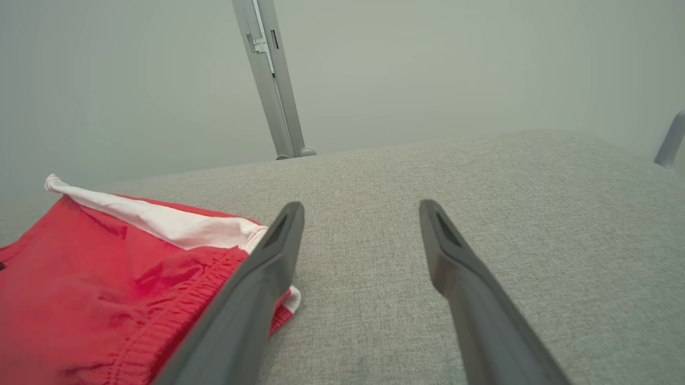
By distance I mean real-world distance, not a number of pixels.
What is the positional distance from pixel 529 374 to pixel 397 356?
4.59 inches

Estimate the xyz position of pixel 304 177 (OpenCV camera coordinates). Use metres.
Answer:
(-0.044, -0.017, 0.336)

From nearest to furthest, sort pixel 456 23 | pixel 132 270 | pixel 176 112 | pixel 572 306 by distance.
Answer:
pixel 572 306, pixel 132 270, pixel 456 23, pixel 176 112

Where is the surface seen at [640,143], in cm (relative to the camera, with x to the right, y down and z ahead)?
(77.3, -12.7, 70.1)

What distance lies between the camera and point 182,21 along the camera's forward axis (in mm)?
549

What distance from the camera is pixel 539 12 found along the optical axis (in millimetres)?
548

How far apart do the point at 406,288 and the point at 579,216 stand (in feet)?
0.523

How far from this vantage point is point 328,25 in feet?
1.855

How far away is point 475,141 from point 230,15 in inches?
19.88

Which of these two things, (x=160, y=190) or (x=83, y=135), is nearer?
(x=160, y=190)

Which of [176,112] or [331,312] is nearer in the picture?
[331,312]

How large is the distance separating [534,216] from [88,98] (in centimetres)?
84.4

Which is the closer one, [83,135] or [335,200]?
[335,200]

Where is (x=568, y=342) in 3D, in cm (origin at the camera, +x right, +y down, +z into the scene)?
(12.0, 8.0, 14.9)

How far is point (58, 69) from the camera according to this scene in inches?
23.20

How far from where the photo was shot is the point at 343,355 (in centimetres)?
16.0

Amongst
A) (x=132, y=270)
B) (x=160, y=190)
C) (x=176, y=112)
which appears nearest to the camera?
(x=132, y=270)

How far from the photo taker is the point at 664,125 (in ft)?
2.207

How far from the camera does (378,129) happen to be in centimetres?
68.6

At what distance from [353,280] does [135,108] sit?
26.92 inches

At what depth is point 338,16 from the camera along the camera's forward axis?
0.557 meters

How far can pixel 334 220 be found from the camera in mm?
256

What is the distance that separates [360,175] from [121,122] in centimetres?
63.3
